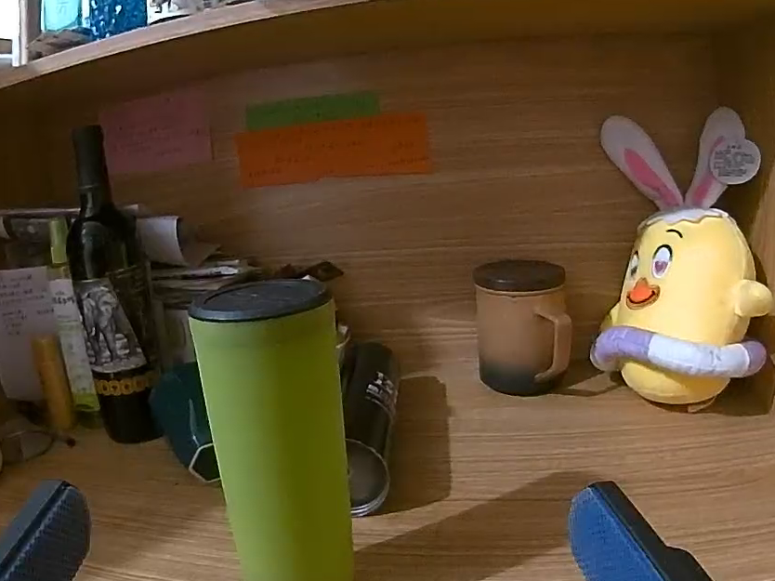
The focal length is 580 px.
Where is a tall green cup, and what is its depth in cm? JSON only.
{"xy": [262, 336], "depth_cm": 23.1}
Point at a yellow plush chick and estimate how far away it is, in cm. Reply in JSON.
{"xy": [690, 286], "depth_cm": 40.2}
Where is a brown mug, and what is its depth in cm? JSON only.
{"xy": [525, 333], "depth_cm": 50.1}
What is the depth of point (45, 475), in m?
0.468
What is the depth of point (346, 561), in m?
0.281
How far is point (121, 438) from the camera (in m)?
0.520
